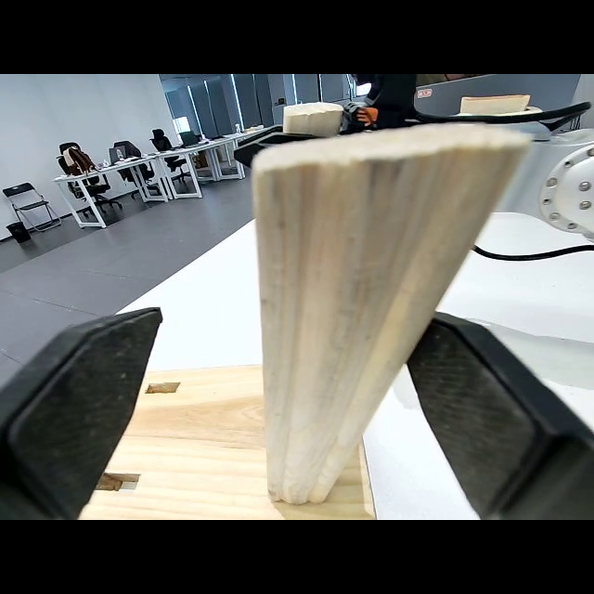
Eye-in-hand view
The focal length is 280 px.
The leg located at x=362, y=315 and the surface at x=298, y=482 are 10 cm apart.
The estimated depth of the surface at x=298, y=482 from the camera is 13 cm.
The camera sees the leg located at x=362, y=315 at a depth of 6 cm.
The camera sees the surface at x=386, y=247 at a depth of 6 cm.
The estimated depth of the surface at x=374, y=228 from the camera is 5 cm.
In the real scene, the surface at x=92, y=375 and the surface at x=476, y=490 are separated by 9 cm, point to point.
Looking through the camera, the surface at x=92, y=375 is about 6 cm away.
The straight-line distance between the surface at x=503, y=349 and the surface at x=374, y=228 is 4 cm.
